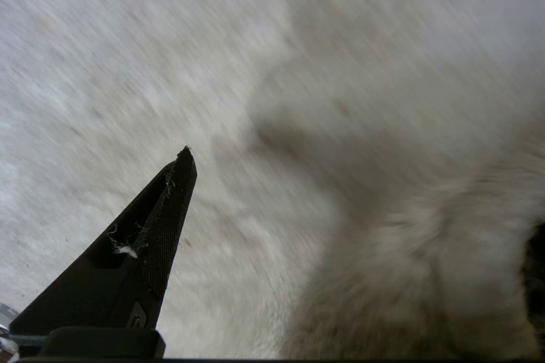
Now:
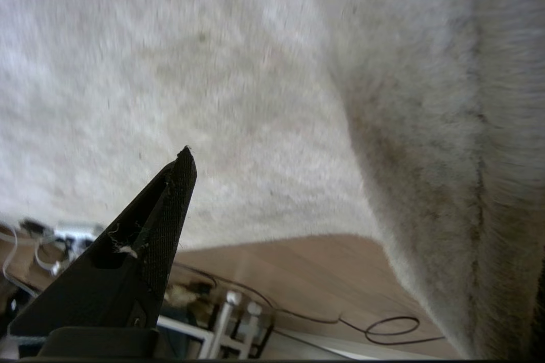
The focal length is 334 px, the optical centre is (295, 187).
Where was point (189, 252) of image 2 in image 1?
hidden
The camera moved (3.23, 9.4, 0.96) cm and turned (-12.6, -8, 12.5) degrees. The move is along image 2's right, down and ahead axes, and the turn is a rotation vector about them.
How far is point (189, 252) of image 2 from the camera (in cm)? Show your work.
In image 1: hidden, so can't triangulate
Depth ≈ 82.0 cm
